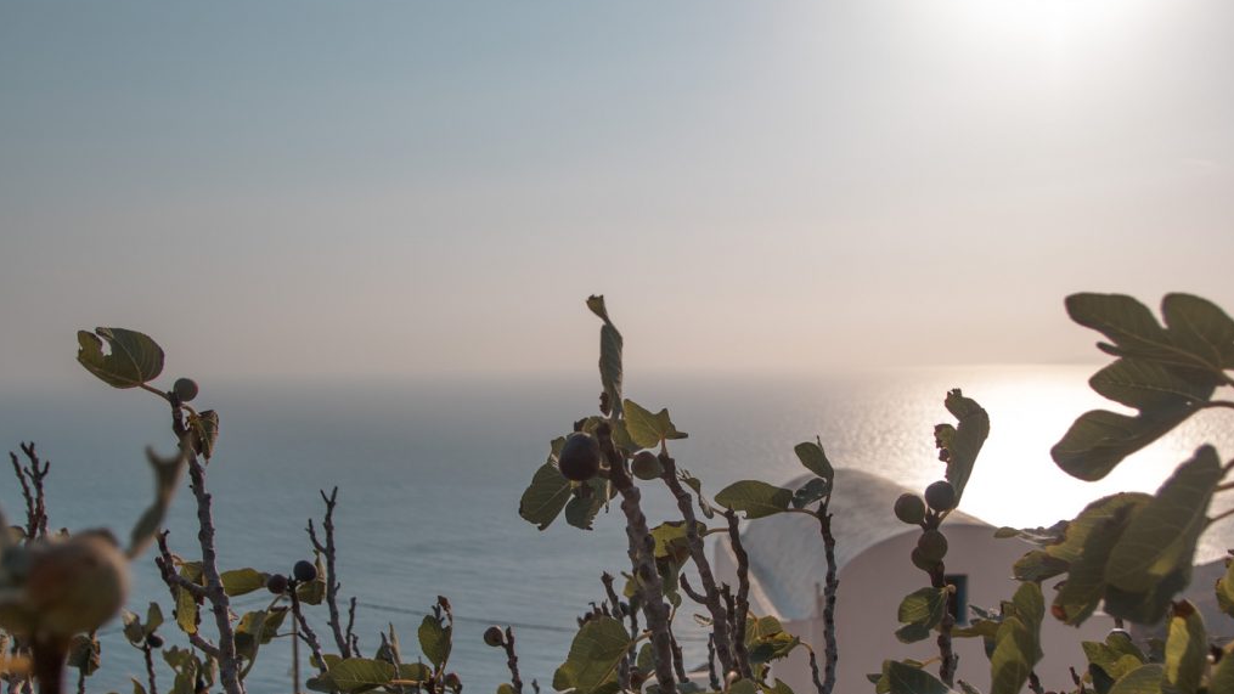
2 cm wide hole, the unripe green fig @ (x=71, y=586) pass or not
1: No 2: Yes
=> 1
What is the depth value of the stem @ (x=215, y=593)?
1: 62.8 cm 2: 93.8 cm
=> 2
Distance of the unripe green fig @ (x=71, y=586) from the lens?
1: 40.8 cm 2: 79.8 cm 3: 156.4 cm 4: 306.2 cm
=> 1
